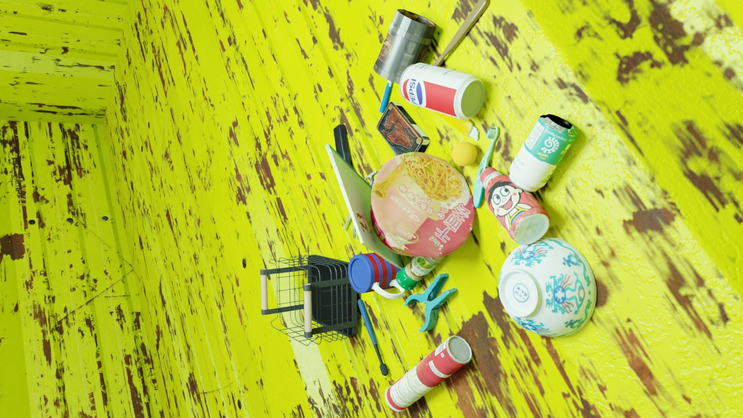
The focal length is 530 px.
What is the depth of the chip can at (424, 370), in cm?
95.2
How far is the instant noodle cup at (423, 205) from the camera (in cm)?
87.8
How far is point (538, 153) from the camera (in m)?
0.710
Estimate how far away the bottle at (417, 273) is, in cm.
95.7
